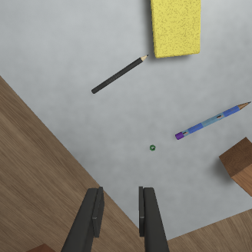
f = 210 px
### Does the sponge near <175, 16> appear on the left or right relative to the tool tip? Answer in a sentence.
In this image, the sponge near <175, 16> sits on the gripper's right.

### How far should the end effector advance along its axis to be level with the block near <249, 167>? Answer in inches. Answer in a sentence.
The block near <249, 167> lies ahead of the gripper tips, along the gripper axis, by 6.7 inches.

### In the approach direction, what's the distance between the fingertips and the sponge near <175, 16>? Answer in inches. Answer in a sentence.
Counting only the direction the gripper points, the sponge near <175, 16> is ahead of the jaw tips by 7.6 inches.

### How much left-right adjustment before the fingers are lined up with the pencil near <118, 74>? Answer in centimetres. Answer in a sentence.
With respect to the gripper tips, the lateral displacement of the pencil near <118, 74> is 1.7 centimetres to the left.

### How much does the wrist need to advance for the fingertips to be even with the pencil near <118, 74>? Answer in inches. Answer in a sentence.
In the gripper's forward direction, the gap from the tips to the pencil near <118, 74> measures 8.7 inches.

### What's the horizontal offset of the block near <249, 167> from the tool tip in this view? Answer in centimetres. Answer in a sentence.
I need to move sideways to line up with the block near <249, 167>, and the move is 18.6 centimetres to the right.

